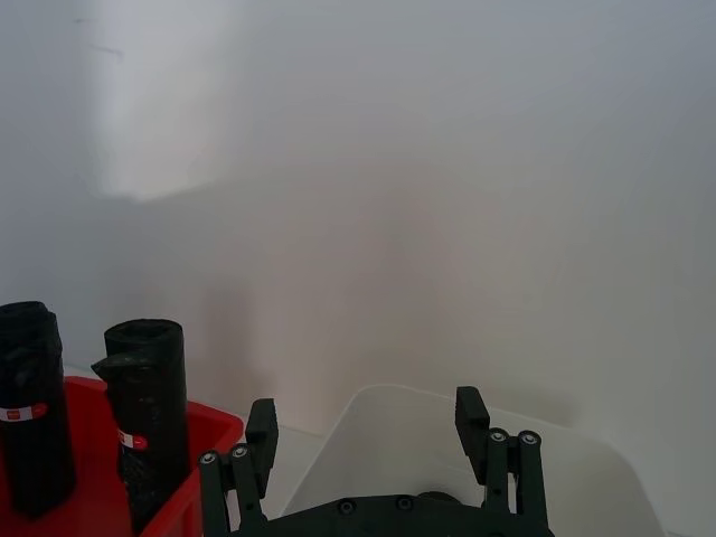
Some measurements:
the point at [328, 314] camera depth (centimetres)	42
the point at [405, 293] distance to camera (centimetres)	39
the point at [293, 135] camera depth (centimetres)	38
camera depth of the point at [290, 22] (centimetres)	35
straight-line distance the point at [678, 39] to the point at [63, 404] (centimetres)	50
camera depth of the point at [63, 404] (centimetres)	33
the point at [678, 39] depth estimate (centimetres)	29
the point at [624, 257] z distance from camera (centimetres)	33
